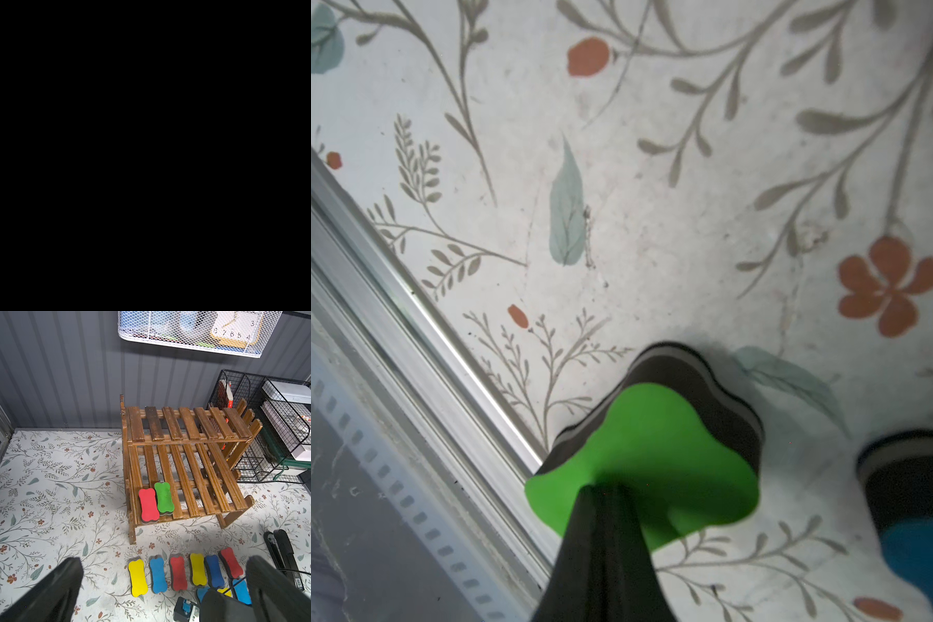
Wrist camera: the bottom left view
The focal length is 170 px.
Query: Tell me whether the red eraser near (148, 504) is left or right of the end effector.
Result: left
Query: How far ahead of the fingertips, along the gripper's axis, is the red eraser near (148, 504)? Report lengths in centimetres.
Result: 23.5 centimetres
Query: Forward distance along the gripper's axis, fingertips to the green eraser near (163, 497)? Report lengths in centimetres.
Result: 25.5 centimetres
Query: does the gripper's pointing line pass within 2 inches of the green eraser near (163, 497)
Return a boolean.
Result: false
